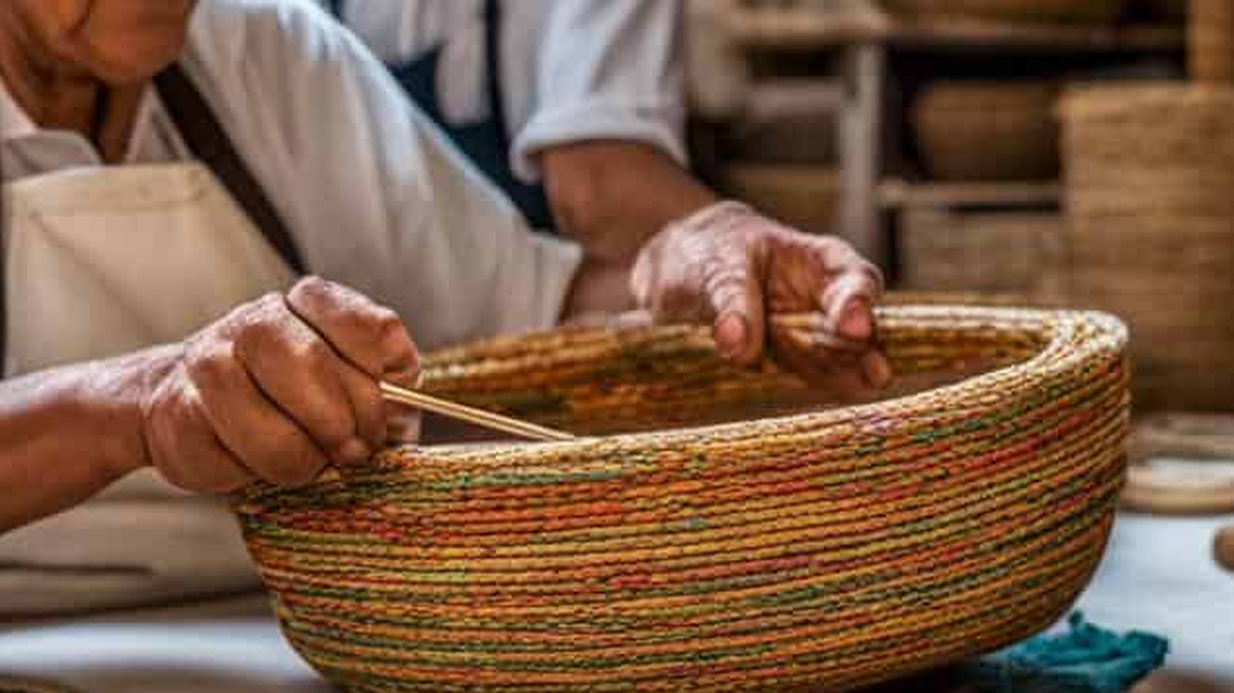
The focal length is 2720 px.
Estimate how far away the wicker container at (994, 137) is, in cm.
527.0
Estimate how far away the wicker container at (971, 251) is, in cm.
519.9
